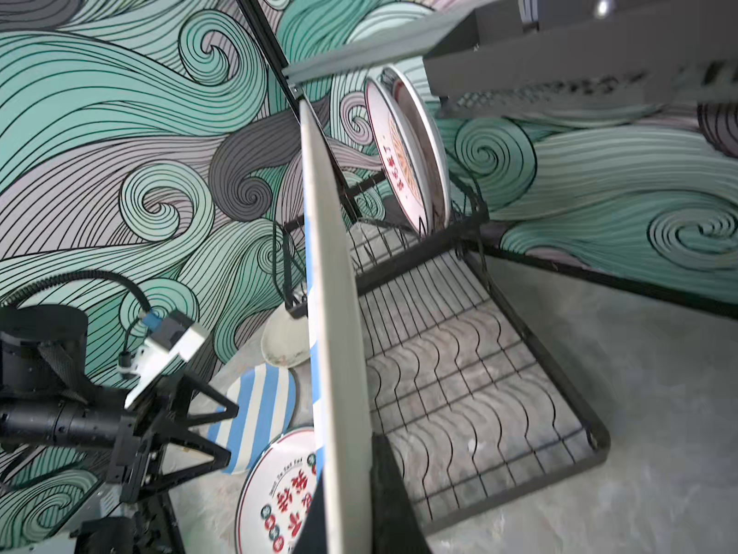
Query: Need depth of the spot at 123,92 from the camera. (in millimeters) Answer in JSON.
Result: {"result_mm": 538}
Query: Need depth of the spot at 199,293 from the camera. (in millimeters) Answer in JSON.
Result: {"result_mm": 719}
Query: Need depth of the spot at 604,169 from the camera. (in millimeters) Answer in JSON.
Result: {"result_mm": 437}
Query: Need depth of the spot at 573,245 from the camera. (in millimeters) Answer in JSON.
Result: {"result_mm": 548}
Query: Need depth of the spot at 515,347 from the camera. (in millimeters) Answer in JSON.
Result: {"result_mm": 471}
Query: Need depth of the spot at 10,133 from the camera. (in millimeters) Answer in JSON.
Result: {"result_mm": 460}
